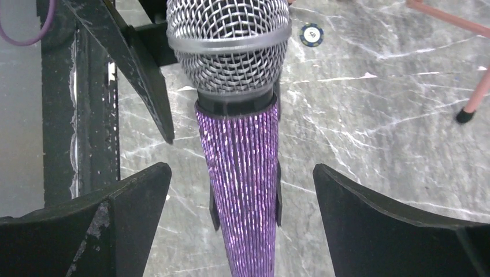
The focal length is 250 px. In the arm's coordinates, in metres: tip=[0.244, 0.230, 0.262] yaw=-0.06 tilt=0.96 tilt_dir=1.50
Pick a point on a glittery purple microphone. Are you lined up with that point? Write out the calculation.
Glittery purple microphone: pixel (229, 36)
Spot straight below the gripper: (239, 168)
Offset right in the picture ~ -0.002 m
Offset up in the picture ~ 0.050 m
Picture right, in the arm's axes = (cos(yaw), sin(yaw)) = (cos(-0.06), sin(-0.06)) = (0.998, -0.060)
Picture up, in the arm's axes = (-sin(yaw), cos(yaw)) = (0.060, 0.998)
Move = offset right * picture right + offset up * picture up = -0.002 * (0.998, -0.060) + 0.050 * (0.060, 0.998) = (0.001, 0.050) m
Goal = tip + move = (0.244, 0.230) + (0.001, 0.050) = (0.245, 0.280) m
Length of the move = sqrt(0.001**2 + 0.050**2) = 0.050 m
Lined up (within 0.02 m)? 0.050 >= 0.02, so no
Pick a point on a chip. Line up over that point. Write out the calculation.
Chip: pixel (312, 32)
Spot straight below the gripper: (239, 168)
Offset right in the picture ~ 0.114 m
Offset up in the picture ~ 0.220 m
Picture right, in the arm's axes = (cos(yaw), sin(yaw)) = (cos(-0.06), sin(-0.06)) = (0.998, -0.060)
Picture up, in the arm's axes = (-sin(yaw), cos(yaw)) = (0.060, 0.998)
Move = offset right * picture right + offset up * picture up = 0.114 * (0.998, -0.060) + 0.220 * (0.060, 0.998) = (0.127, 0.213) m
Goal = tip + move = (0.244, 0.230) + (0.127, 0.213) = (0.371, 0.443) m
Length of the move = sqrt(0.127**2 + 0.213**2) = 0.248 m
Lined up already (within 0.02 m)? 0.248 >= 0.02, so no
